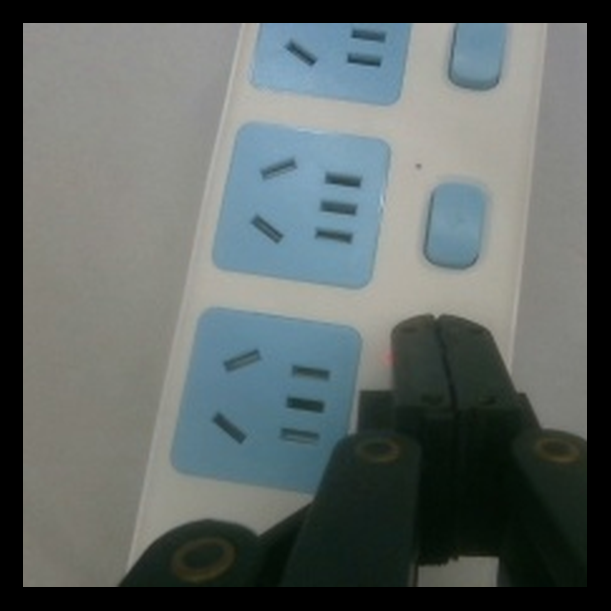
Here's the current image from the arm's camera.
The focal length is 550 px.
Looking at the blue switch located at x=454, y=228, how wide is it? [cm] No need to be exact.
1 centimetre
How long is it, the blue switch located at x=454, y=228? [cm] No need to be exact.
2 centimetres
